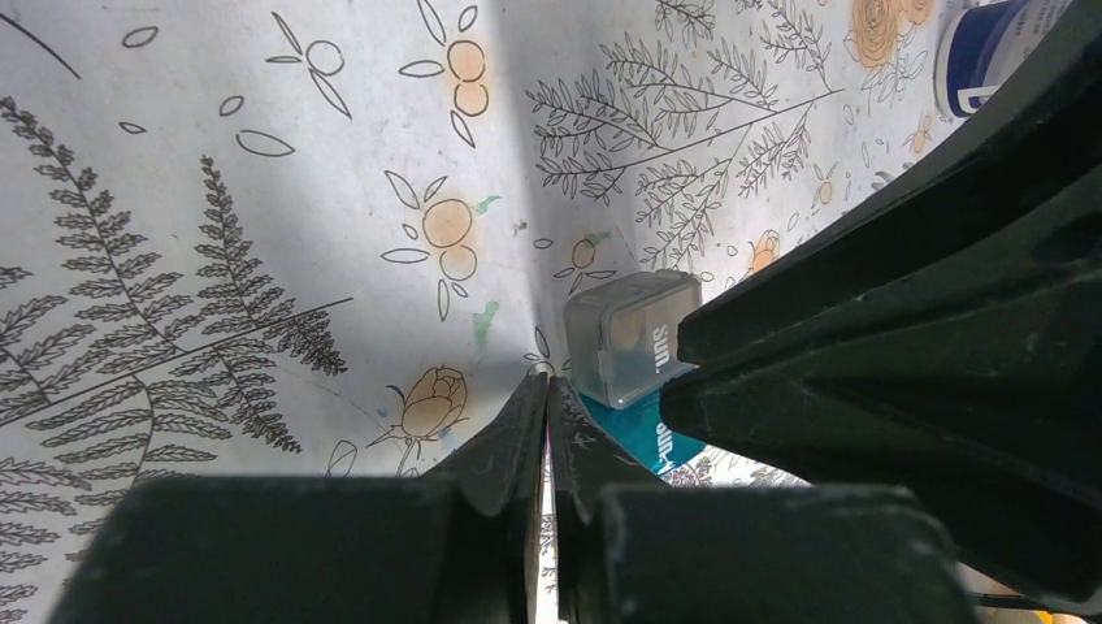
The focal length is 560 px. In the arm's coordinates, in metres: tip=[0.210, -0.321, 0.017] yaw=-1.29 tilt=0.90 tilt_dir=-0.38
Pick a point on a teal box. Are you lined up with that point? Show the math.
Teal box: at (659, 447)
Going straight down, the gripper lands at: (529, 381)
Error right in the image ≈ 0.025 m
Error up in the image ≈ -0.017 m
Image right, in the arm's axes = (cos(yaw), sin(yaw)) = (cos(-1.29), sin(-1.29)) = (0.277, -0.961)
Image up, in the arm's axes = (-sin(yaw), cos(yaw)) = (0.961, 0.277)
Move = error right × image right + error up × image up = 0.025 × (0.277, -0.961) + (-0.017) × (0.961, 0.277) = (-0.009, -0.029) m
New position = tip + move = (0.210, -0.321) + (-0.009, -0.029) = (0.201, -0.350) m
Length of the move = √((-0.009)² + (-0.029)²) = 0.030 m
Lined up (within 0.02 m)? 0.030 ≥ 0.02, so no
